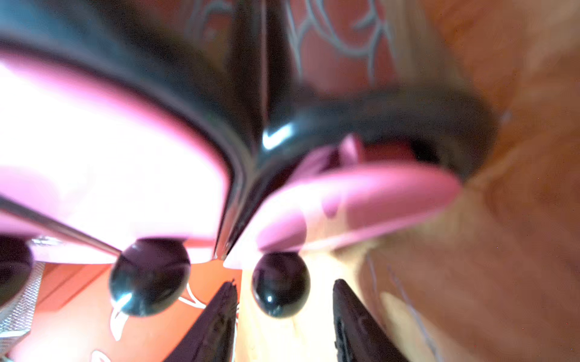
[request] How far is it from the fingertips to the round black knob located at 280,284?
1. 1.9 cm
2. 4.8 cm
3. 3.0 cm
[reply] 1
